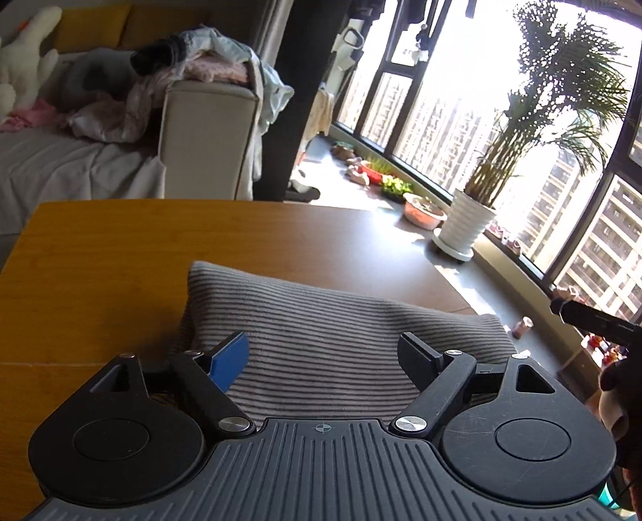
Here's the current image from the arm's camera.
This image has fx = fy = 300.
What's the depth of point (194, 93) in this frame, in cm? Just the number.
58.2
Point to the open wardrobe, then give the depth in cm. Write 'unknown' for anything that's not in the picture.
unknown
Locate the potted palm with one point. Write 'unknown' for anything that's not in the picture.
(470, 225)
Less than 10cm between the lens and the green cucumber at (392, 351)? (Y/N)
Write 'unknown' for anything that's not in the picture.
unknown
